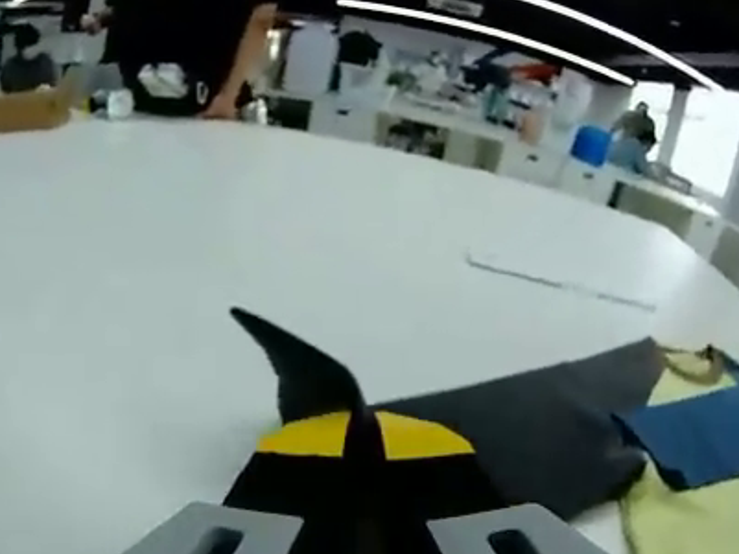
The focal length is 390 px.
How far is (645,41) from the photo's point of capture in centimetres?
352.1

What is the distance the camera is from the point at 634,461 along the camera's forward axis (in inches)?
8.12

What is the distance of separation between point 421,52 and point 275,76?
399.9 cm

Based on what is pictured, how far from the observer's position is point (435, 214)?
1.971 ft

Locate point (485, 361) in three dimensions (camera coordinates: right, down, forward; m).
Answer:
(0.093, 0.068, 0.299)

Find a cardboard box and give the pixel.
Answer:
(23, 109)

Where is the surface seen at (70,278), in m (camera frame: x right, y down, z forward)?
(-0.264, 0.007, 0.273)

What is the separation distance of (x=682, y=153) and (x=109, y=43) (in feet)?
20.372

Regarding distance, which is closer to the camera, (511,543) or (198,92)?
(511,543)

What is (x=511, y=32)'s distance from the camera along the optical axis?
16.207ft

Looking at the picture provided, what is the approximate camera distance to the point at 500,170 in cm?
225.3

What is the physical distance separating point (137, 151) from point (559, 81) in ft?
20.935

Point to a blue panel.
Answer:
(723, 433)

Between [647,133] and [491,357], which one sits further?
[647,133]

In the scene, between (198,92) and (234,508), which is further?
(198,92)

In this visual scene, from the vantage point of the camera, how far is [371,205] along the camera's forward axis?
1.904ft

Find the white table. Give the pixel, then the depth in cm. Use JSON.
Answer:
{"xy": [124, 277], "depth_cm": 29.8}

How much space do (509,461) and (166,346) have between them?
23.6cm

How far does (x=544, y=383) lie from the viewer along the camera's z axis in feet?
0.928

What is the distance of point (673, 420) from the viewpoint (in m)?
0.242
